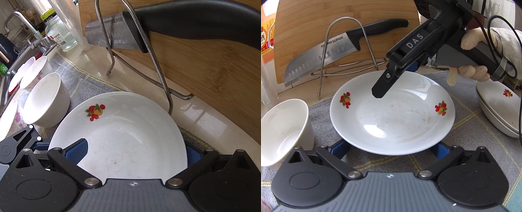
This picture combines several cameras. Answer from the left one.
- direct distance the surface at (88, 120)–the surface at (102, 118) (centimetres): 2.2
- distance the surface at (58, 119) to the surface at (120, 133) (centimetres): 12.0
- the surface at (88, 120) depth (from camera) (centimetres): 19.6
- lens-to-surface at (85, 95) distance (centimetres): 24.1
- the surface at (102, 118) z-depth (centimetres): 19.4
